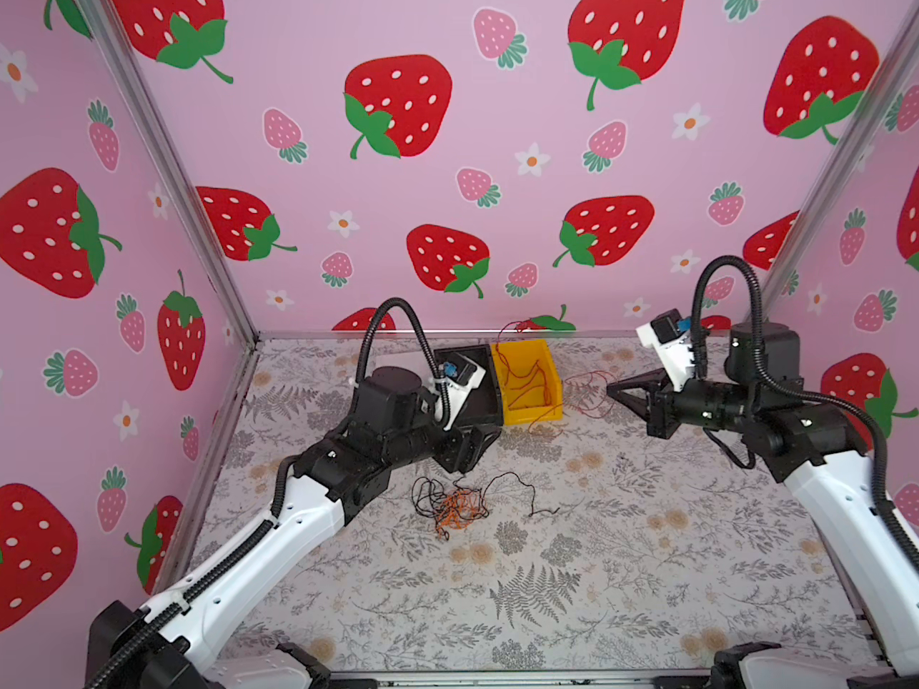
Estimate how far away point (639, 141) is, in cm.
92.9
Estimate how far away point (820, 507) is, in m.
0.48
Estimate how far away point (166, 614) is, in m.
0.41
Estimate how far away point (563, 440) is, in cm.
105.2
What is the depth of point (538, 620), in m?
0.84
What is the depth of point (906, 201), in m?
0.81
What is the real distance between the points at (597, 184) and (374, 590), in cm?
83.4
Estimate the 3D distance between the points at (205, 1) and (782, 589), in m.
1.28
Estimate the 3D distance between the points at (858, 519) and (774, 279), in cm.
82.5
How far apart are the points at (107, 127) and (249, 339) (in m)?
0.53
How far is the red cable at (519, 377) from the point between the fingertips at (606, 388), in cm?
43.8
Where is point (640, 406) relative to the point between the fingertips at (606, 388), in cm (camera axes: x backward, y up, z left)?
2.8, -2.3, -3.8
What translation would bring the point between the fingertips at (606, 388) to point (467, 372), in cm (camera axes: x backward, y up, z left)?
7.6, 2.0, 19.0
